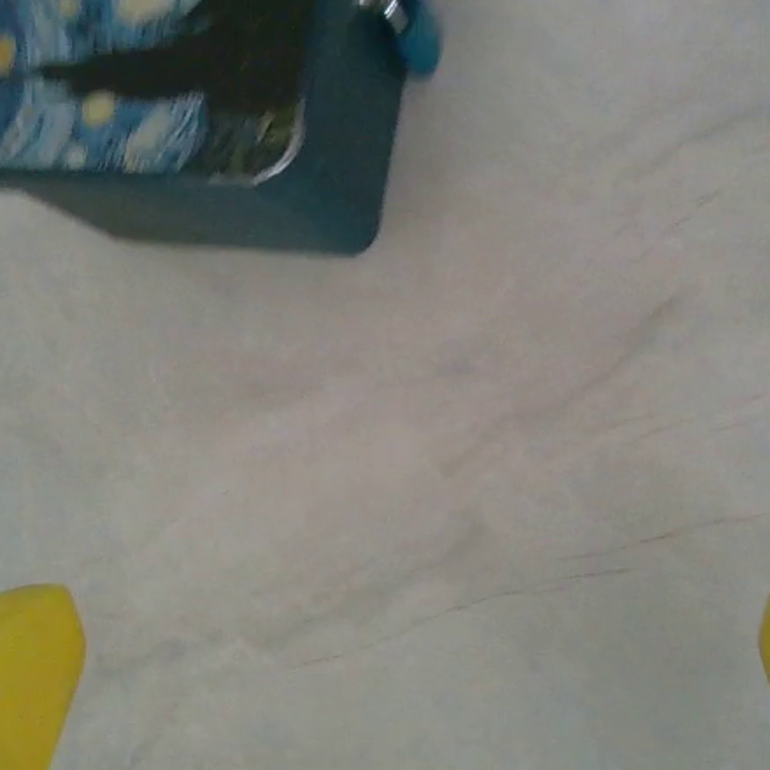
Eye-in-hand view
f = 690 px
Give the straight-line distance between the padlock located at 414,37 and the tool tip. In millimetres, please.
210 mm
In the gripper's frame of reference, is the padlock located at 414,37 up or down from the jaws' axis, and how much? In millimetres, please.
up 67 mm
